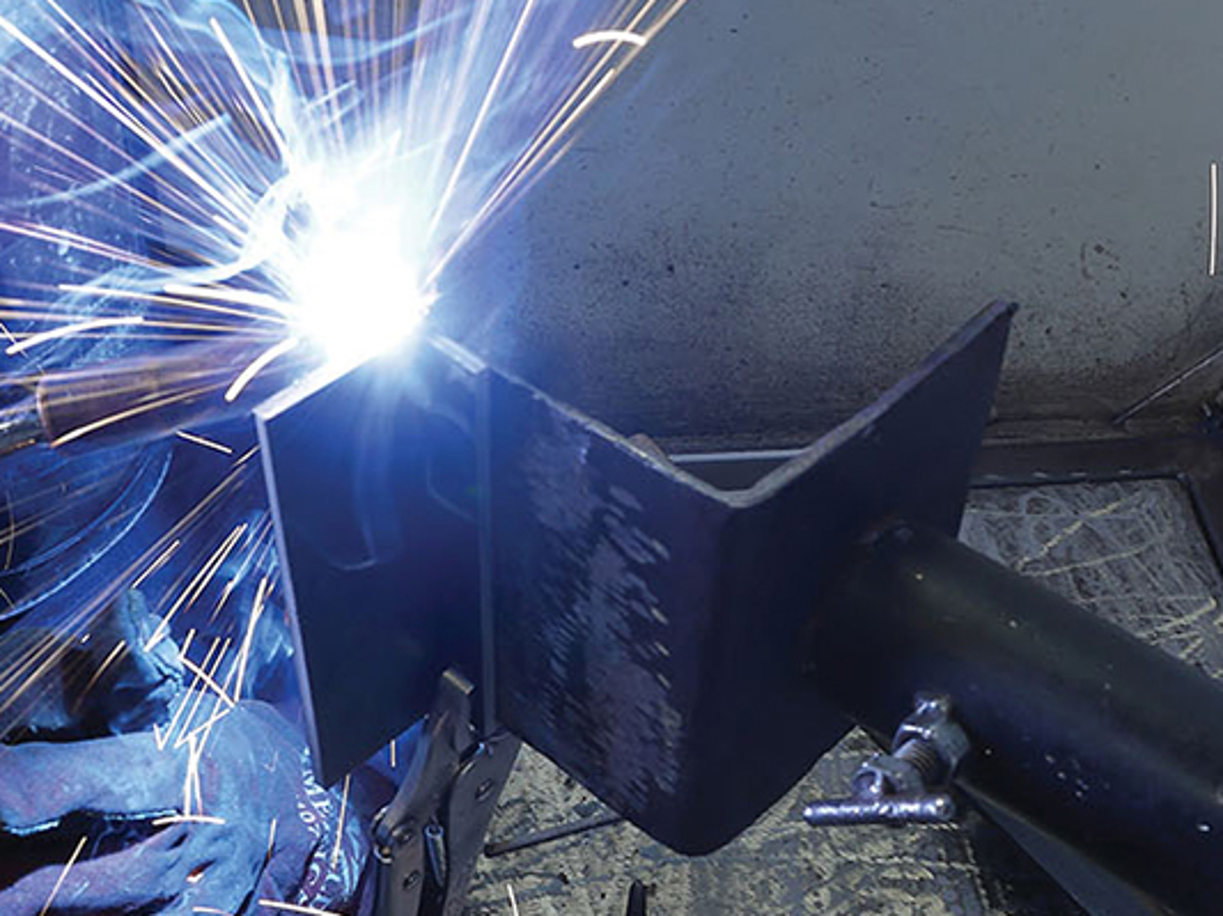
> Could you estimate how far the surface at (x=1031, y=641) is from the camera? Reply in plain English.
The surface at (x=1031, y=641) has a depth from the camera of 59.7 centimeters.
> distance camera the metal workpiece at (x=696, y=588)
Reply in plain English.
The metal workpiece at (x=696, y=588) sits 56.7 centimeters from the camera.
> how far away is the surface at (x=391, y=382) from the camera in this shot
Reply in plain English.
The depth of the surface at (x=391, y=382) is 57.5 centimeters.
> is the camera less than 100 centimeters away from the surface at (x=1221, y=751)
yes
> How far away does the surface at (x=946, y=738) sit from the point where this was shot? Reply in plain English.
The surface at (x=946, y=738) lies at roughly 60.0 centimeters from the camera.
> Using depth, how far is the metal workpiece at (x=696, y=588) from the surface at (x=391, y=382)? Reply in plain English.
The distance separating the metal workpiece at (x=696, y=588) and the surface at (x=391, y=382) is roughly 10.3 centimeters.
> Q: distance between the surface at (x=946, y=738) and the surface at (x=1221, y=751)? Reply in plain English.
Measured point to point, the surface at (x=946, y=738) and the surface at (x=1221, y=751) are 7.8 centimeters apart.
